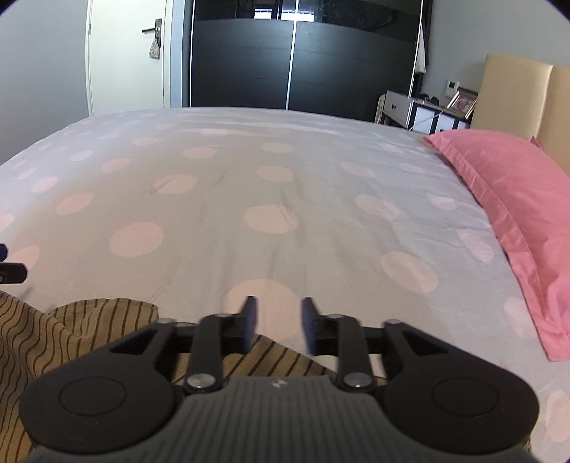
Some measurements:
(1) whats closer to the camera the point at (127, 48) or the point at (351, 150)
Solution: The point at (351, 150).
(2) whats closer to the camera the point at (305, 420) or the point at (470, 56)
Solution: The point at (305, 420).
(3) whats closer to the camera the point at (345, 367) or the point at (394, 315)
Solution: The point at (345, 367).
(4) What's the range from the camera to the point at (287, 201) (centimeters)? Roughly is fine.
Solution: 39 cm.
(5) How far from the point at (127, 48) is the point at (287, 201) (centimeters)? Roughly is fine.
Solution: 210 cm.
